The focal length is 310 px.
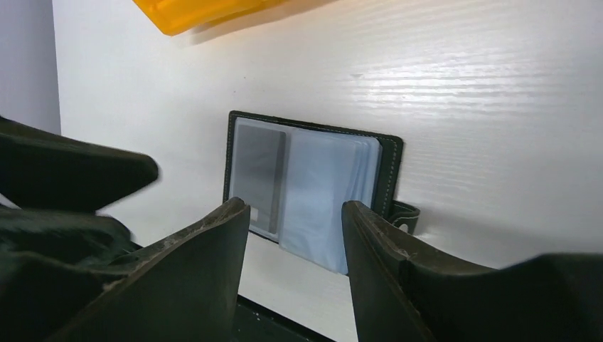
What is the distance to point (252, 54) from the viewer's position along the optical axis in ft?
0.863

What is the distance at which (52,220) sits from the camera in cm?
11.6

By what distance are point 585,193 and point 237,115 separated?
241 millimetres

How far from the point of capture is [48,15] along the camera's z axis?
552 mm

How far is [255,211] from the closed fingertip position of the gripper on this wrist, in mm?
132

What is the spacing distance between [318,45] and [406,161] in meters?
0.105

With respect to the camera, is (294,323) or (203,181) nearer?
(294,323)

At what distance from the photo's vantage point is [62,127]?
0.550 m

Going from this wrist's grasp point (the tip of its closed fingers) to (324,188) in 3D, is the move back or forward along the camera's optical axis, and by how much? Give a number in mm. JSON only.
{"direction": "forward", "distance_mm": 78}

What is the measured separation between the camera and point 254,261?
0.938 ft

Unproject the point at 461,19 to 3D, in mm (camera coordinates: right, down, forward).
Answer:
(90, -84, 169)

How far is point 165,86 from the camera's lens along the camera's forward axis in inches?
13.55

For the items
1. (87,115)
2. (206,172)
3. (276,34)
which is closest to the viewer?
(276,34)

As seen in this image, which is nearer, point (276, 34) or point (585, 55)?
point (585, 55)

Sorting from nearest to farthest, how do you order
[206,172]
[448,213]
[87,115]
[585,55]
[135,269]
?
[135,269] < [585,55] < [448,213] < [206,172] < [87,115]

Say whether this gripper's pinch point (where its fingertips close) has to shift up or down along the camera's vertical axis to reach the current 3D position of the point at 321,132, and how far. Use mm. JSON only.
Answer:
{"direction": "up", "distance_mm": 45}

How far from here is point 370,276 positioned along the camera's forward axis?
0.097 meters

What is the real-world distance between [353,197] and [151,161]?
128 mm

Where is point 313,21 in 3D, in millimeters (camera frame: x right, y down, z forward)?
(10, -109, 225)

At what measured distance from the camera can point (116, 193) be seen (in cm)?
16.6

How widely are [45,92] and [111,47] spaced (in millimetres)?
261

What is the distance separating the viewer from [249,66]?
0.875 feet

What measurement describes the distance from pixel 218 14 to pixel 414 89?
6.56 inches

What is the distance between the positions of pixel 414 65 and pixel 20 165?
22.1 cm

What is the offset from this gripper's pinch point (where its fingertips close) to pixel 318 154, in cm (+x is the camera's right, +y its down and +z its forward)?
(1.7, -3.0, 7.8)

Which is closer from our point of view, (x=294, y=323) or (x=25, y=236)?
(x=25, y=236)

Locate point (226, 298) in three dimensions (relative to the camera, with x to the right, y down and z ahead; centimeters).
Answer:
(-2.6, 4.6, 11.0)
